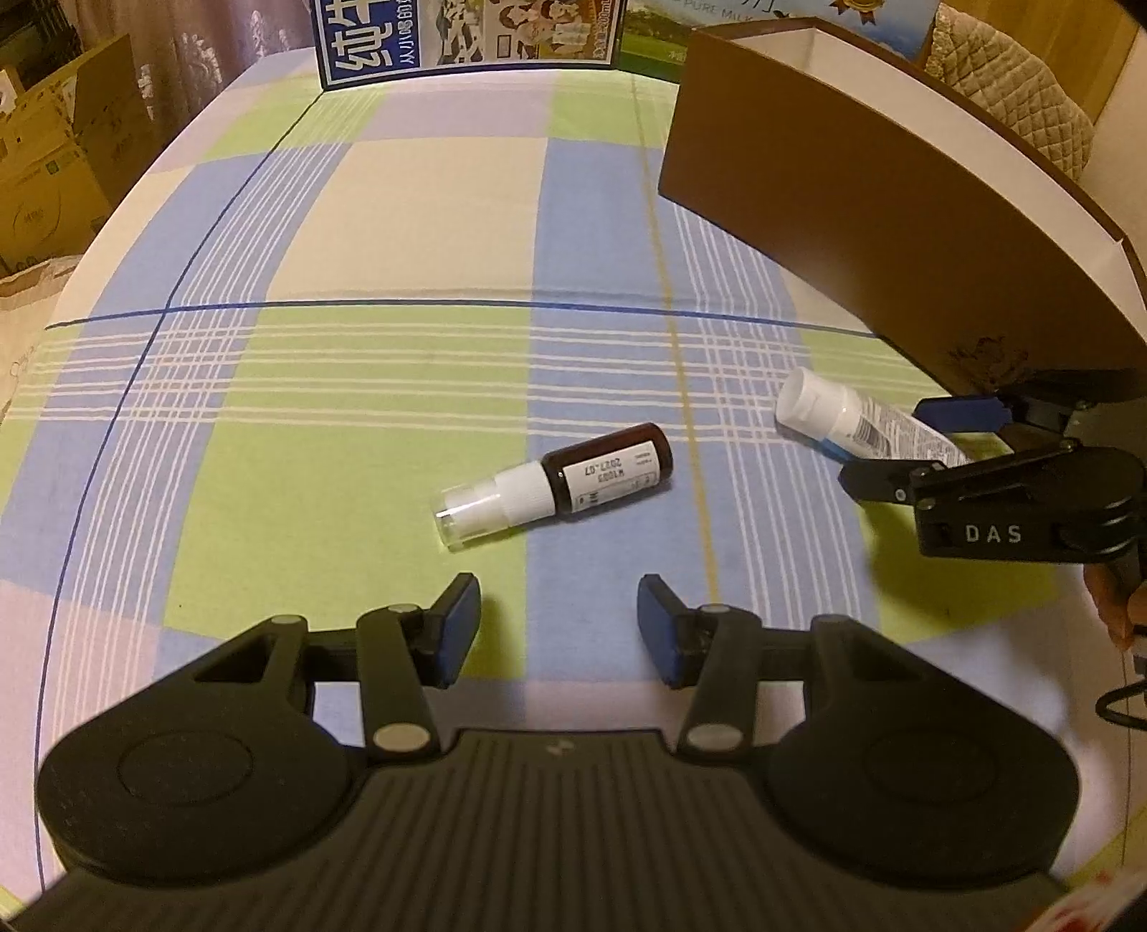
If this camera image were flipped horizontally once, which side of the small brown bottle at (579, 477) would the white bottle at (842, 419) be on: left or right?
Left

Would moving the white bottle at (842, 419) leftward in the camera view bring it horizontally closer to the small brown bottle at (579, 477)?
Yes

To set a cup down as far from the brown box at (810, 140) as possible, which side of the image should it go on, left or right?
Left

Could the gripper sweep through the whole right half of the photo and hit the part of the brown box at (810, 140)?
Yes

